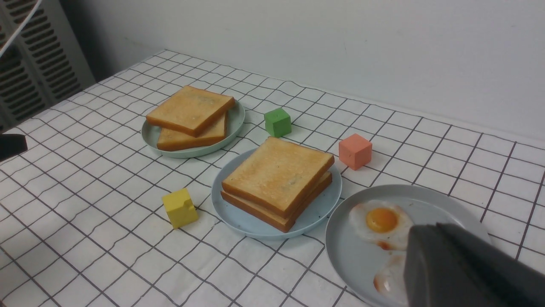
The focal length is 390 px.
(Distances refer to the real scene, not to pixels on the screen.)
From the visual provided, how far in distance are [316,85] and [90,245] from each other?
0.49 m

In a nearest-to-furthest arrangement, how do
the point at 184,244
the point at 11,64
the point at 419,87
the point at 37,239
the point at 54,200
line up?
1. the point at 184,244
2. the point at 37,239
3. the point at 54,200
4. the point at 419,87
5. the point at 11,64

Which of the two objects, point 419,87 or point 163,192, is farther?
point 419,87

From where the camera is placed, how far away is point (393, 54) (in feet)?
2.13

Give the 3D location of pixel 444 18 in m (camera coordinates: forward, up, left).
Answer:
(0.573, 0.209, -0.241)

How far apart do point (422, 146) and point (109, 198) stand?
0.49 m

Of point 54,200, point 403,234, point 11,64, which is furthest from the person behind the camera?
point 11,64

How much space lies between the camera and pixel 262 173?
533mm

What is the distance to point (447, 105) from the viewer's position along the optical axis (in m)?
0.64

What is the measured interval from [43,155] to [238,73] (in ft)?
1.36

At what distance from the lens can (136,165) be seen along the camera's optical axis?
649mm

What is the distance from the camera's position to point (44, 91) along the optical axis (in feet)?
3.85

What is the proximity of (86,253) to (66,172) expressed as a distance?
203mm

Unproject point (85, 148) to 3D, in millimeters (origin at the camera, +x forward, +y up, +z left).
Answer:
(704, 23, 355)

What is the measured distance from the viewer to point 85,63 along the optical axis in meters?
1.25

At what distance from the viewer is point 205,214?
54.4 centimetres

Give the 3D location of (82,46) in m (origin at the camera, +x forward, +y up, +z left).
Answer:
(1.254, 0.369, 0.640)

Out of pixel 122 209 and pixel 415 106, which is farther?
pixel 415 106

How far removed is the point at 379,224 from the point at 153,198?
1.083 ft

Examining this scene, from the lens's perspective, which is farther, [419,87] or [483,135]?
[419,87]

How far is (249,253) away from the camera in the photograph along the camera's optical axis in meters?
0.48

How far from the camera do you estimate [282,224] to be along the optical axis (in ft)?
1.61

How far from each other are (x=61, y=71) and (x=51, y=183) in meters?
0.71
